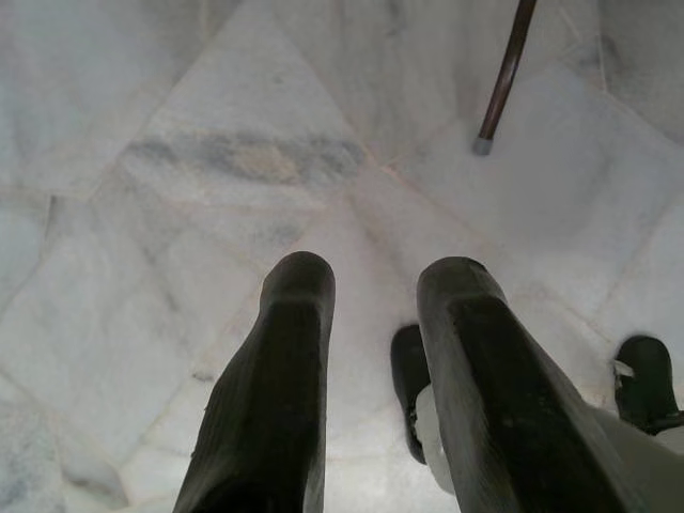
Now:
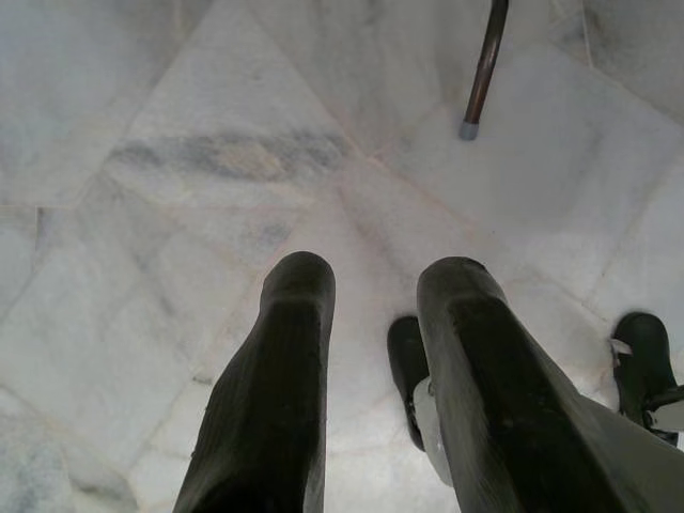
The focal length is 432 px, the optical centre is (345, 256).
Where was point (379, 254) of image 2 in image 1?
[388, 263]
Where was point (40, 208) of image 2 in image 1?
[53, 196]
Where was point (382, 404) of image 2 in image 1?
[382, 413]
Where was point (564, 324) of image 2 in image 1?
[568, 343]
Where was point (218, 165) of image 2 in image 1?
[233, 164]
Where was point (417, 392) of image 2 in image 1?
[419, 401]
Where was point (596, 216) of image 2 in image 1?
[604, 238]
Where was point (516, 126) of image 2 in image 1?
[530, 145]
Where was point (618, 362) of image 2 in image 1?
[620, 384]
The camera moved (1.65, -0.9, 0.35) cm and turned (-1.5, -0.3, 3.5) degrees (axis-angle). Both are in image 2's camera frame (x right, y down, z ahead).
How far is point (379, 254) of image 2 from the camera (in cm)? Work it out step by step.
Same point in image 1: (388, 263)
Lens distortion: small
Without the rotation = (388, 263) rotated by (1.5, 0.3, -3.5) degrees = (390, 249)
Shift in x = 390 - 379 = 11 px
Pixels from centre = 390 - 345 = 45 px
Depth = (focal length * move right - pixels from centre * move ahead) / shift = (432 * 1.65 - 45 * 0.35) / 11 = (712.8 - 15.75) / 11 = 697.05 / 11 = 63.4 cm
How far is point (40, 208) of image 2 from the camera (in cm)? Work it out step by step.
Same point in image 1: (53, 196)
Lens distortion: small
Without the rotation = (53, 196) rotated by (1.5, 0.3, -3.5) degrees = (52, 203)
Shift in x = 52 - 40 = 12 px
Pixels from centre = 52 - 345 = -293 px
Depth = (focal length * move right - pixels from centre * move ahead) / shift = (432 * 1.65 - (-293) * 0.35) / 12 = (712.8 - (-102.55)) / 12 = 815.35 / 12 = 67.9 cm
